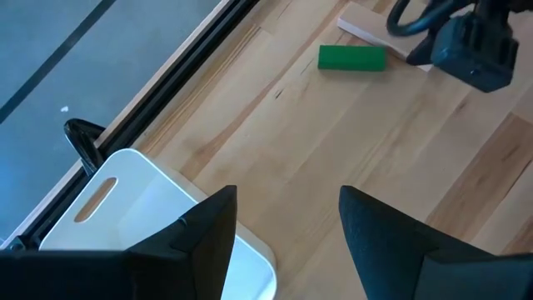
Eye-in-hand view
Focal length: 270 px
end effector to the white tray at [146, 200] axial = 187 millimeters
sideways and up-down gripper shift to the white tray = 157 millimeters to the left, 109 millimeters down
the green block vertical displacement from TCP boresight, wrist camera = 52 millimeters up
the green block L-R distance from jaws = 72 millimeters to the right
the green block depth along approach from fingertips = 236 millimeters
